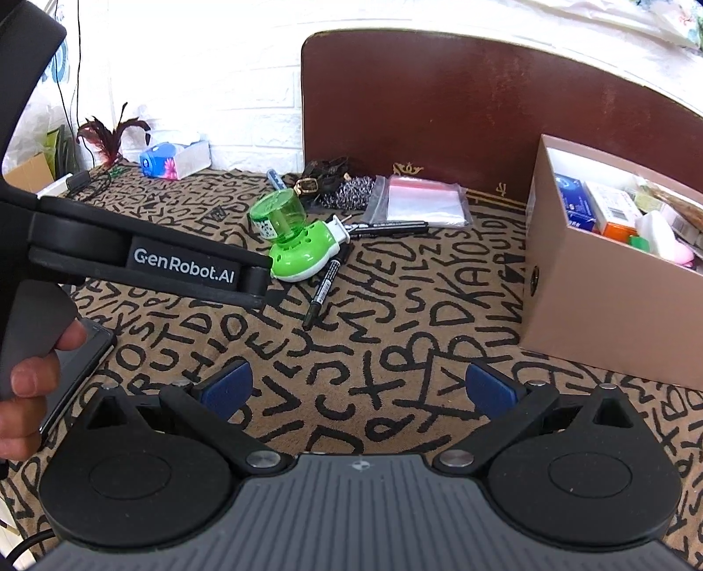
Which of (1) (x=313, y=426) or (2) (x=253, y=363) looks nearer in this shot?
(1) (x=313, y=426)

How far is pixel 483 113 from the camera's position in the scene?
369 mm

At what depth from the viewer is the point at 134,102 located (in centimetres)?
59.4

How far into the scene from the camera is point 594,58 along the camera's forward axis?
0.270m

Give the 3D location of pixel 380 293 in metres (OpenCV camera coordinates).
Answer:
(0.021, 0.007, 0.291)

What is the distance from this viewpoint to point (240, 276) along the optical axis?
4.08 inches

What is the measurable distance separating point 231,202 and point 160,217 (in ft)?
0.373

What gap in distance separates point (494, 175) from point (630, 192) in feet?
0.639

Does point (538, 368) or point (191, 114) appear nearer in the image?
point (538, 368)

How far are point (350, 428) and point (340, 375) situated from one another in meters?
0.042

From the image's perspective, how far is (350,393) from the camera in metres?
0.212

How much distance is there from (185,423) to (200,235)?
361mm

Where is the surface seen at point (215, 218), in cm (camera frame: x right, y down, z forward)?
(-18.8, -9.0, 40.8)

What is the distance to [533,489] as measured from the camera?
0.142ft

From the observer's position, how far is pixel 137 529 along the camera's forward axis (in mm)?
31

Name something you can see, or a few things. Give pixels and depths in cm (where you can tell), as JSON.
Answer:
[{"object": "phone", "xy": [75, 373]}, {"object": "black marker", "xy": [323, 287], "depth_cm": 27.8}, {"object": "cardboard box", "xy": [593, 303], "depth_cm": 18.7}]

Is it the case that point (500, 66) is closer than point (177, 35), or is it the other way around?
point (500, 66)

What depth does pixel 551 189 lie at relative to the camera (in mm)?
230
